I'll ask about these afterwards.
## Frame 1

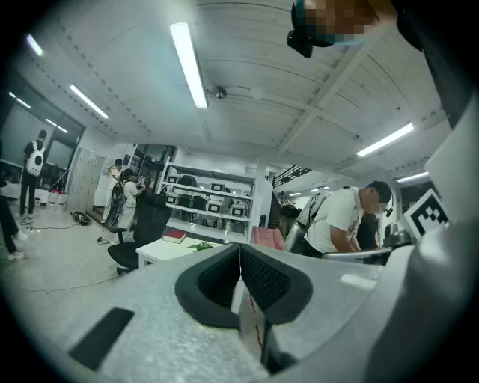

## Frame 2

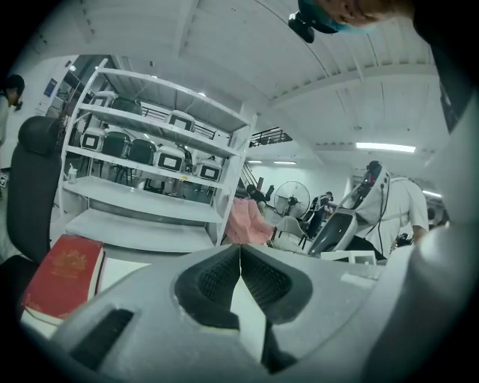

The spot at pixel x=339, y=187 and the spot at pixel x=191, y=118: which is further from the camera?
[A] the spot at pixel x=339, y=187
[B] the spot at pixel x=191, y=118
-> A
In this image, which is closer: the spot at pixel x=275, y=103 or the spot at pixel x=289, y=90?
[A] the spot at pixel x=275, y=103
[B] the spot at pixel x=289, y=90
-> B
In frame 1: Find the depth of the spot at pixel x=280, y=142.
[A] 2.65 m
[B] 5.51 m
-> A
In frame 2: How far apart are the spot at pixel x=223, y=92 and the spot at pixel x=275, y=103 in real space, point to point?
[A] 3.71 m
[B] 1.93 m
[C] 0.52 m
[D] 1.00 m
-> D
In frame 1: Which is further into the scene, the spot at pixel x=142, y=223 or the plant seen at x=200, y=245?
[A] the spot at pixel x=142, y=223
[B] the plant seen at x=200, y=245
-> A
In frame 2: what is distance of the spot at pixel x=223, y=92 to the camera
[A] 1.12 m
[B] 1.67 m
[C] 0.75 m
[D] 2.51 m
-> B
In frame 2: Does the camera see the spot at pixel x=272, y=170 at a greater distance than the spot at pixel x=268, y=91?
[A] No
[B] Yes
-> B
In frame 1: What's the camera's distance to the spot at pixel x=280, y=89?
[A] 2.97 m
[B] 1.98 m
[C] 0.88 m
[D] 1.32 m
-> D
